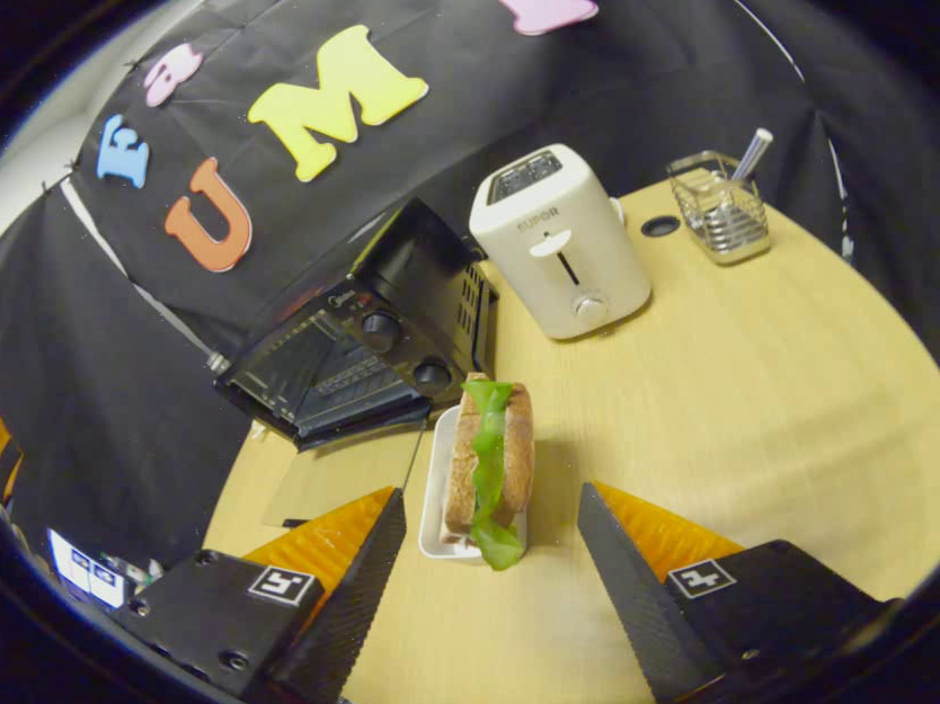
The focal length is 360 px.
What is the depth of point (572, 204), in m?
0.234
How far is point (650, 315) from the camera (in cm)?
29.5
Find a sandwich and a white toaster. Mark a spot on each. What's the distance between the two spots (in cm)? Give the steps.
Sandwich: pixel (494, 453), depth: about 15.2 cm
White toaster: pixel (548, 231), depth: about 24.9 cm
Difference in the image plane: about 15.7 cm
Depth difference = 24.9 - 15.2 = 9.7 cm
Straight-line distance = sqrt(difference in the image plane^2 + depth difference^2) = sqrt(15.7^2 + 9.7^2) = 18.5 cm
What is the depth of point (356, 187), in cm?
63.6
